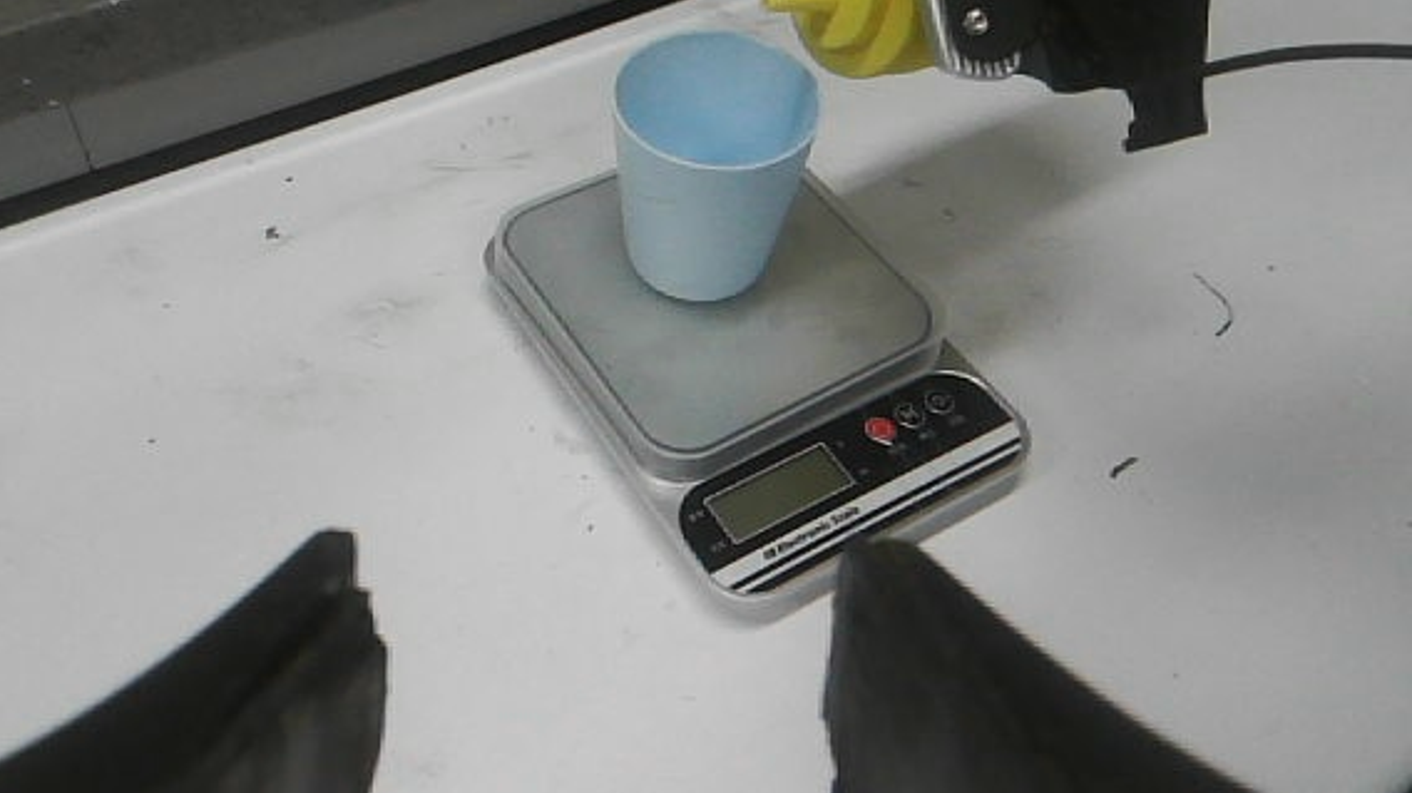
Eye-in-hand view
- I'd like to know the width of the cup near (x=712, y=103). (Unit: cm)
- 6.6 centimetres.
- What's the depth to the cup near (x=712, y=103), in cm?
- 46.7 centimetres.
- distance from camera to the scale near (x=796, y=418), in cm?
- 45.3 centimetres.
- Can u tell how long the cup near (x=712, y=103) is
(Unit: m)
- 0.099 metres.
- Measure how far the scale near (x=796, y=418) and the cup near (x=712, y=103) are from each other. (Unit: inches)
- 4.9 inches.
